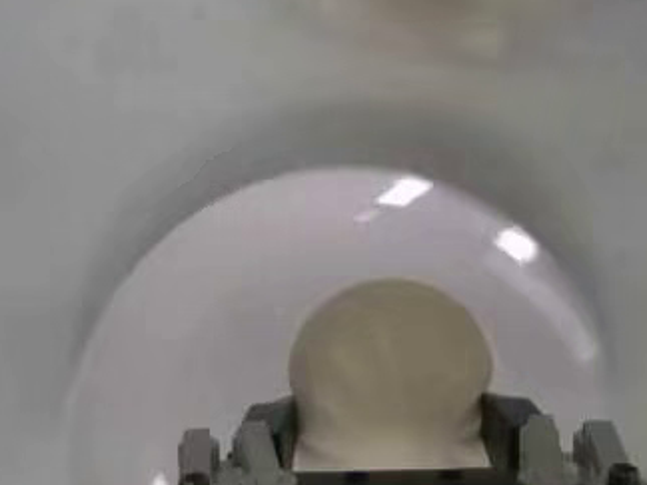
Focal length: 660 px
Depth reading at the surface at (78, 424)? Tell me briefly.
Roughly 37.3 cm from the viewpoint.

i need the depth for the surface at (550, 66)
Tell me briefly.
Somewhere near 42.3 cm.

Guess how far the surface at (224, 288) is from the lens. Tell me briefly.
38.9 cm, roughly.

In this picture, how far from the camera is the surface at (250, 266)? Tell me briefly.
Roughly 38.8 cm.

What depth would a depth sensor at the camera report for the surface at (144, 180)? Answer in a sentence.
Its depth is about 40.1 cm.

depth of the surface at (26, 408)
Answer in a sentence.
That's 38.7 cm.

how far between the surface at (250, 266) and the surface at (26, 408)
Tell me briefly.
About 15.2 cm apart.

